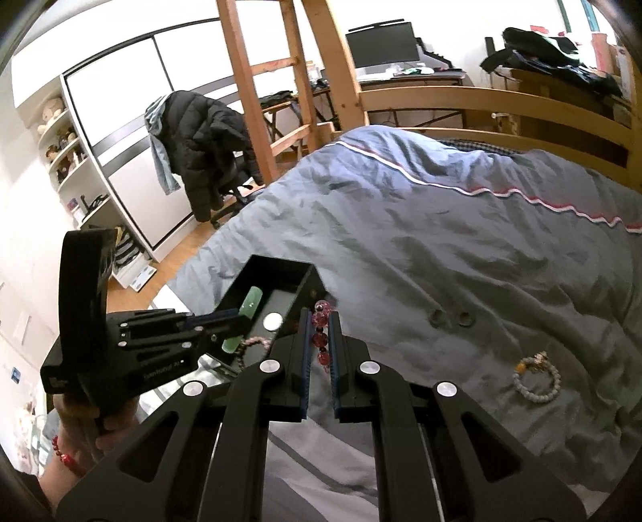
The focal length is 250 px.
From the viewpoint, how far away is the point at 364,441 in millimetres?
208

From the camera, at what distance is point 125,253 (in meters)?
1.689

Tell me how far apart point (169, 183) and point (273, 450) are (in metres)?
1.542

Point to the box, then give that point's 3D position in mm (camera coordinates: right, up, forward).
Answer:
(281, 267), at (-60, -12, 372)

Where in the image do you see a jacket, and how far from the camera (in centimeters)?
(205, 141), 112.7 centimeters

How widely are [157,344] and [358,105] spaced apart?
85.3 centimetres

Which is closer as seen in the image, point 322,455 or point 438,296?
point 322,455

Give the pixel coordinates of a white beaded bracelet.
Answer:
(538, 382)

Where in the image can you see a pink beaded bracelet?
(321,339)

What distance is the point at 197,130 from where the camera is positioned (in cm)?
110.4

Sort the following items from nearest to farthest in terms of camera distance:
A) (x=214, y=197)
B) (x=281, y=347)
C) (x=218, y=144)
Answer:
(x=281, y=347) < (x=218, y=144) < (x=214, y=197)

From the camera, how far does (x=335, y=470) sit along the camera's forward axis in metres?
0.189

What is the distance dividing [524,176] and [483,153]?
0.461ft

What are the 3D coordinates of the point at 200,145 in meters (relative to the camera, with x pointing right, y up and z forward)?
(-0.666, 0.630, 1.148)

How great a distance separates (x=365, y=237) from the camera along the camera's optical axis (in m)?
0.398

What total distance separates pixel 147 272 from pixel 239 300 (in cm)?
190.5

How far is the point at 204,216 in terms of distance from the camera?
4.834 feet

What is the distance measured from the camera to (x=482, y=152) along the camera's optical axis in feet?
1.555

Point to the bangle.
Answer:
[251, 303]

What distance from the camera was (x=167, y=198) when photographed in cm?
177.9

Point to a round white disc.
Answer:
[273, 321]

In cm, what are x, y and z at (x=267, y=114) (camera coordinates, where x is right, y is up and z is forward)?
(-52.0, 139.2, 205.0)
